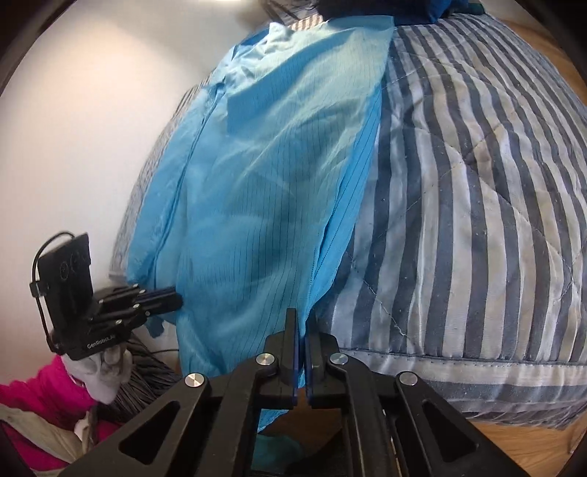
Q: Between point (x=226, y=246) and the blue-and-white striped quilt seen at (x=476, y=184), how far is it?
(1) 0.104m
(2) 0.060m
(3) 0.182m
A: (3)
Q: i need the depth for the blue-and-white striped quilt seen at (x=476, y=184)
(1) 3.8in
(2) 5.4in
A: (1)
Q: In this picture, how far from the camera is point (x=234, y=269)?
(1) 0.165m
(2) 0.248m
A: (1)
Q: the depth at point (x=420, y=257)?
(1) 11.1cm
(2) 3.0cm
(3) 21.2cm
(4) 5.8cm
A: (1)
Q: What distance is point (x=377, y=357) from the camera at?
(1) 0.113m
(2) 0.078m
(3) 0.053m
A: (1)
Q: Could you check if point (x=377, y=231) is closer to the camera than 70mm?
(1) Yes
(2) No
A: (2)
